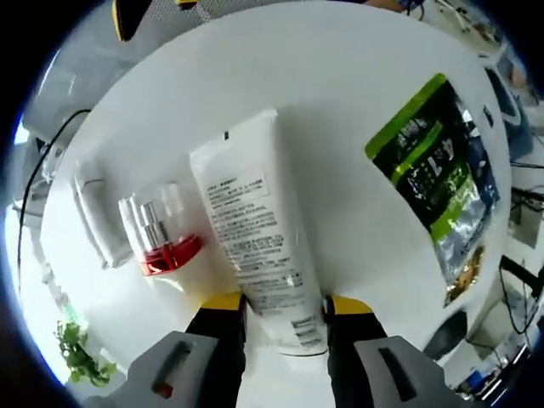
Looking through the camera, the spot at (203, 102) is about 9.5cm away.
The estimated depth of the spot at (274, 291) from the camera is 8.9cm.
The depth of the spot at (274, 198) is 8.1cm.
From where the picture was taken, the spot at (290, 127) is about 9.6cm away.
